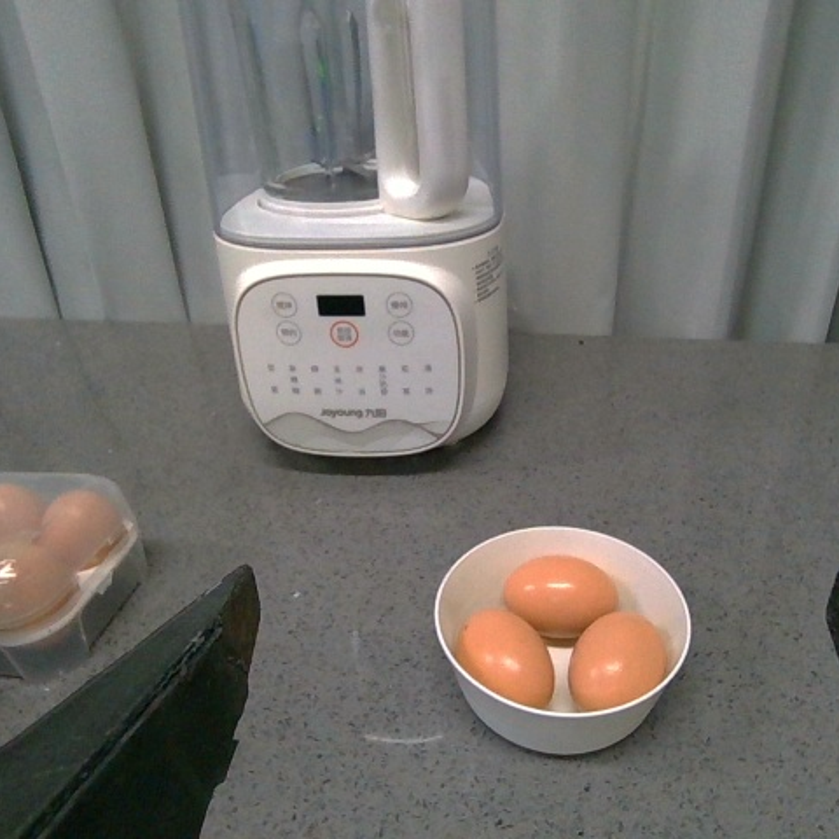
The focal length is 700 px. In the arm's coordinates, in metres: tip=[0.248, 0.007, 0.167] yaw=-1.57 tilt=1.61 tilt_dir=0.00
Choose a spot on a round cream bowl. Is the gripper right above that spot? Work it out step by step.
Round cream bowl: at (560, 729)
Spot straight below the gripper: below the image
Gap right in the image ≈ 0.024 m
Gap up in the image ≈ 0.120 m
Image right, in the arm's axes = (cos(yaw), sin(yaw)) = (cos(-1.57), sin(-1.57)) = (0.001, -1.000)
Image up, in the arm's axes = (-sin(yaw), cos(yaw)) = (1.000, 0.001)
Move = gap right × image right + gap up × image up = 0.024 × (0.001, -1.000) + 0.120 × (1.000, 0.001) = (0.120, -0.024) m
New position = tip + move = (0.248, 0.007) + (0.120, -0.024) = (0.368, -0.017) m
Length of the move = √(0.120² + (-0.024)²) = 0.122 m
Lined up (within 0.02 m)? 0.122 ≥ 0.02, so no
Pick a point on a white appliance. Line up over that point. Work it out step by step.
White appliance: at (404, 310)
Spot straight below the gripper: below the image
Gap right in the image ≈ -0.053 m
Gap up in the image ≈ 0.338 m
Image right, in the arm's axes = (cos(yaw), sin(yaw)) = (cos(-1.57), sin(-1.57)) = (0.001, -1.000)
Image up, in the arm's axes = (-sin(yaw), cos(yaw)) = (1.000, 0.001)
Move = gap right × image right + gap up × image up = -0.053 × (0.001, -1.000) + 0.338 × (1.000, 0.001) = (0.338, 0.053) m
New position = tip + move = (0.248, 0.007) + (0.338, 0.053) = (0.586, 0.060) m
Length of the move = √(0.338² + 0.053²) = 0.342 m
Lined up to begin with (within 0.02 m)? 0.342 ≥ 0.02, so no
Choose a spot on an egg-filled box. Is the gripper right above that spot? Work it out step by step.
Egg-filled box: at (30, 558)
Spot straight below the gripper: below the image
Gap right in the image ≈ -0.232 m
Gap up in the image ≈ 0.196 m
Image right, in the arm's axes = (cos(yaw), sin(yaw)) = (cos(-1.57), sin(-1.57)) = (0.001, -1.000)
Image up, in the arm's axes = (-sin(yaw), cos(yaw)) = (1.000, 0.001)
Move = gap right × image right + gap up × image up = -0.232 × (0.001, -1.000) + 0.196 × (1.000, 0.001) = (0.196, 0.232) m
New position = tip + move = (0.248, 0.007) + (0.196, 0.232) = (0.444, 0.239) m
Length of the move = √(0.196² + 0.232²) = 0.304 m
Lined up (within 0.02 m)? 0.304 ≥ 0.02, so no
